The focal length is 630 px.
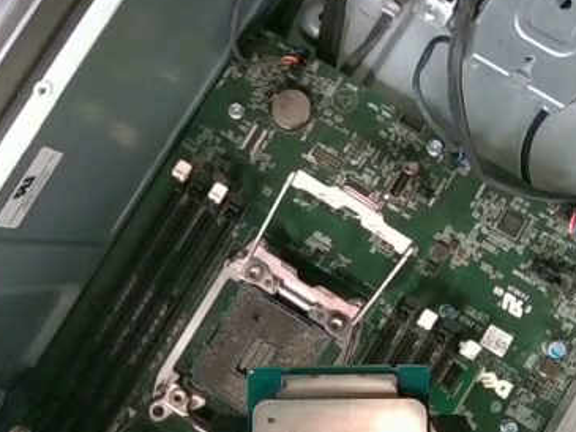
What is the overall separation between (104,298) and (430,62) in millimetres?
206

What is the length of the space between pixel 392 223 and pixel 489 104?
83 millimetres

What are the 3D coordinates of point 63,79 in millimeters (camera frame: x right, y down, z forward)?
(-60, -37, 168)

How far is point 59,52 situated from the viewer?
167 millimetres

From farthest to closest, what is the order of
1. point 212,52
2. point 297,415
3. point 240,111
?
point 240,111
point 212,52
point 297,415

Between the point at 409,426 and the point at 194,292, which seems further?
the point at 194,292

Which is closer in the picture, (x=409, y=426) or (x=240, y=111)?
(x=409, y=426)

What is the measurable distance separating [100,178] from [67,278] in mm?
59

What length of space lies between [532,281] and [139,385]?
199mm

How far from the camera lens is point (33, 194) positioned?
212mm

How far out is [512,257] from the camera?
30.6 cm

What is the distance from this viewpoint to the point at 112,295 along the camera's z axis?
31.3 centimetres

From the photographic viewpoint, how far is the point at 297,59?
0.312m

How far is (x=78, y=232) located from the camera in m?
0.268

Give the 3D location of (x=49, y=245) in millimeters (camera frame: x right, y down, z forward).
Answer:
(-94, 11, 250)

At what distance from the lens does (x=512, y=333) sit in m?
0.304

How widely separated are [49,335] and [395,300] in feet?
0.561

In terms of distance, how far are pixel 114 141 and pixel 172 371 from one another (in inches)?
4.79

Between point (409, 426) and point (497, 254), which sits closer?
point (409, 426)

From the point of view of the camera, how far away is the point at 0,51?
34.9 centimetres

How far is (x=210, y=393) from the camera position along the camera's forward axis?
305 millimetres

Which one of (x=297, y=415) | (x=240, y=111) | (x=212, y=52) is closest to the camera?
(x=297, y=415)

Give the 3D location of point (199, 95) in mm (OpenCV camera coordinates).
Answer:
(-44, -60, 312)
